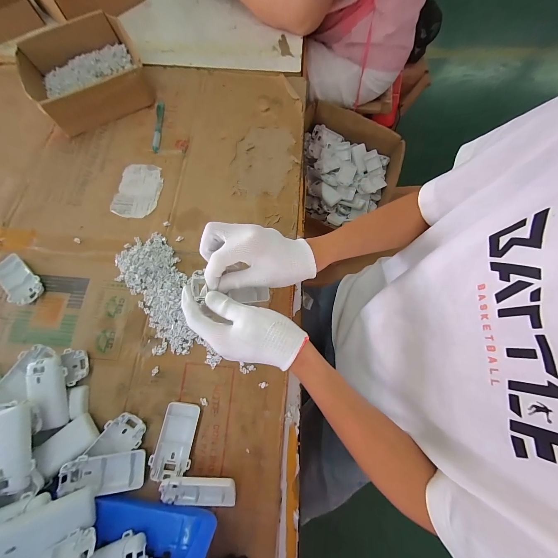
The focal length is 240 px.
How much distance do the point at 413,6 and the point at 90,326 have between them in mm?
958

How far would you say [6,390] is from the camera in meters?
0.339

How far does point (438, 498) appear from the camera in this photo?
252mm

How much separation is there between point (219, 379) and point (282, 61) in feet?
2.213

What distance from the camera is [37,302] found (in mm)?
398

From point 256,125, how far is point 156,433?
0.583m

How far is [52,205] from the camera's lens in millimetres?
451

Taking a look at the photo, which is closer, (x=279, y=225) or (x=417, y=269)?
(x=417, y=269)

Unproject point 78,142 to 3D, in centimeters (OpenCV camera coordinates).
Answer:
(-39.9, -27.2, 48.7)

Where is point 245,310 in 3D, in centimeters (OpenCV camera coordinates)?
(-3.6, 3.4, 26.3)

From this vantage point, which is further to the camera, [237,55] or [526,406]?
[237,55]

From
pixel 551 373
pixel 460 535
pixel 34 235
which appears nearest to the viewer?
pixel 551 373

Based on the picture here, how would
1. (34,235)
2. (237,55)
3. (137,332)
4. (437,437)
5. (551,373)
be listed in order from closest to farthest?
(551,373) < (437,437) < (137,332) < (34,235) < (237,55)

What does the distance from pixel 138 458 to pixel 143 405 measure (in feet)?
0.212

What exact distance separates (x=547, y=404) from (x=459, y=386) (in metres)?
0.073

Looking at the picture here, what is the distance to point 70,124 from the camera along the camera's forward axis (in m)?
0.475

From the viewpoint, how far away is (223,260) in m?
0.273

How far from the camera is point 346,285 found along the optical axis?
52.4 cm

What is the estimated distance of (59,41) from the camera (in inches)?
19.87

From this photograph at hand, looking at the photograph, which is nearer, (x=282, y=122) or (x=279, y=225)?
(x=279, y=225)

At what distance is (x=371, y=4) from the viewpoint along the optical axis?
545mm

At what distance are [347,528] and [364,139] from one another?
119.7 cm

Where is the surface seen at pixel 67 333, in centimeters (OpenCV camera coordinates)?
(-33.1, 8.5, 38.4)
